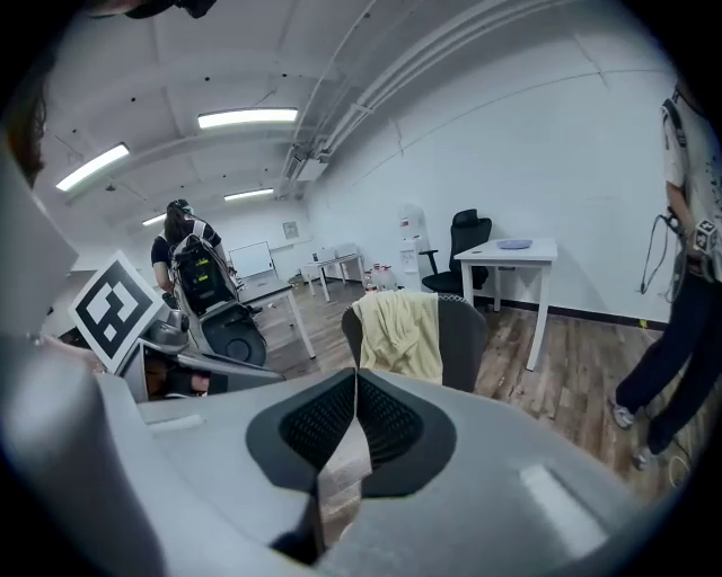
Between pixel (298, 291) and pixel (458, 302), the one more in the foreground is pixel (458, 302).
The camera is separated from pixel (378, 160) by 7.5 ft.
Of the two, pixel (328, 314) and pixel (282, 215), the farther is pixel (282, 215).
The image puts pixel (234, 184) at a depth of 11.1 ft.
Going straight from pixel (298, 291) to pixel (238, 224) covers 8.8 ft.
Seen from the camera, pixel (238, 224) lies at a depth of 13.8 ft.
